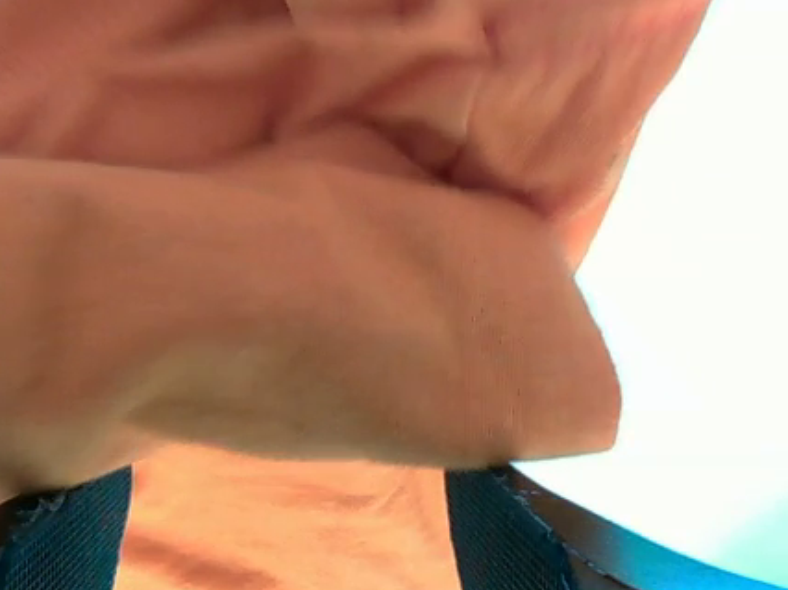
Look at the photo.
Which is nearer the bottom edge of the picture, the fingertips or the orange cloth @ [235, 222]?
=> The fingertips
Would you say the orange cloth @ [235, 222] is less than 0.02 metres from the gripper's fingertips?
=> No
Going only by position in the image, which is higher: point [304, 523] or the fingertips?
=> The fingertips
